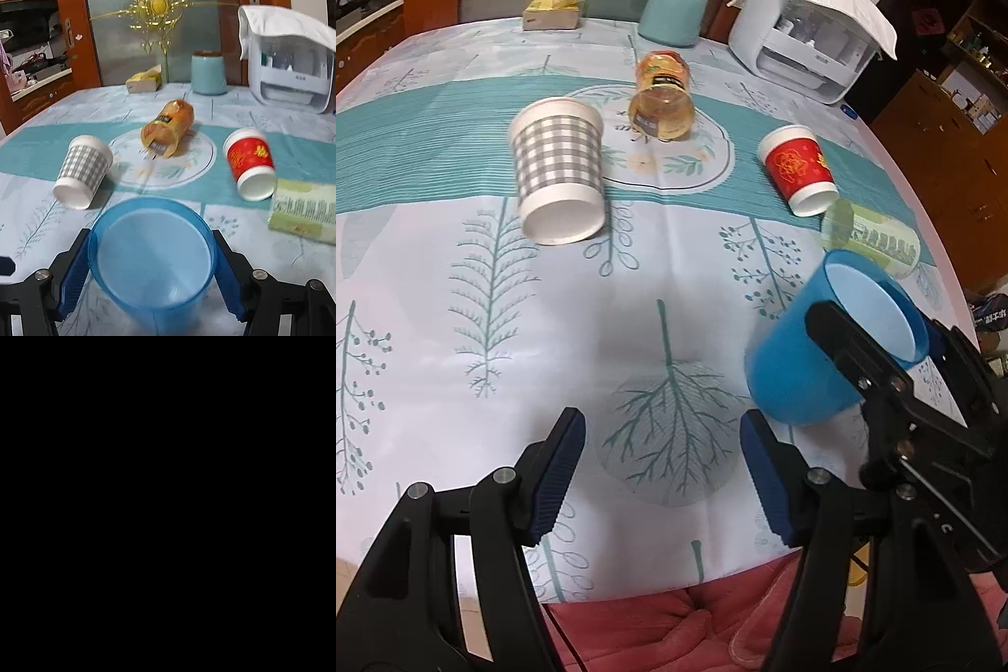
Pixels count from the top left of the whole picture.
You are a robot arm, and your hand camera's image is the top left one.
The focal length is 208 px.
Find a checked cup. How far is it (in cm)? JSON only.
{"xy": [82, 170], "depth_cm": 26.6}
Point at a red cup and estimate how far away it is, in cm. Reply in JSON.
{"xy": [251, 162], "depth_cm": 23.7}
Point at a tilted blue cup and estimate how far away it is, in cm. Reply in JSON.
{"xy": [153, 254], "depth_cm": 11.6}
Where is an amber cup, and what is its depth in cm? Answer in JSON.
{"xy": [168, 133], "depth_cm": 33.5}
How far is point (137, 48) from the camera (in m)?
0.747
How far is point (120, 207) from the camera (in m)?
0.134
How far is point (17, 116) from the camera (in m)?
1.252
